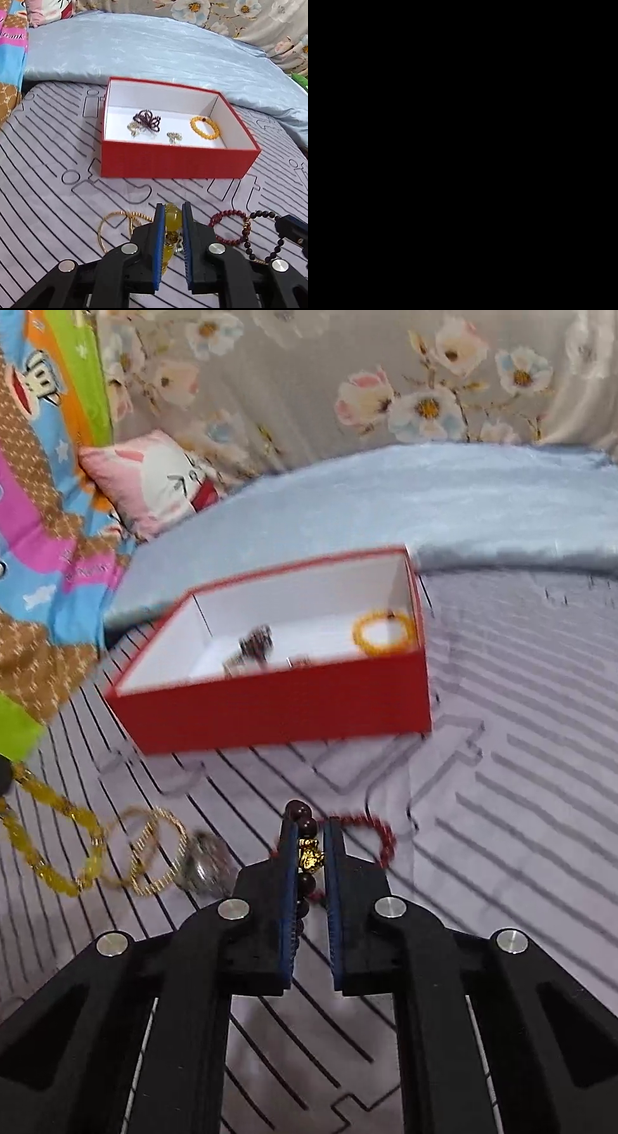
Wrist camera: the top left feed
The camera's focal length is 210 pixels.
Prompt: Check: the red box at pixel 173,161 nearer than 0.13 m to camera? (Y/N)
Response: N

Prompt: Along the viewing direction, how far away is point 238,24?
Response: 1.021 m

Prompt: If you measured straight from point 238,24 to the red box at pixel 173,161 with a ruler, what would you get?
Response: 1.213 m

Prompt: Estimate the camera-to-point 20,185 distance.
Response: 0.230 m

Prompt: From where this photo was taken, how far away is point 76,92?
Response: 0.411 m

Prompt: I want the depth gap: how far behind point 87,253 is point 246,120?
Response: 0.279 m

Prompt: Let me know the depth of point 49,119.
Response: 0.333 m

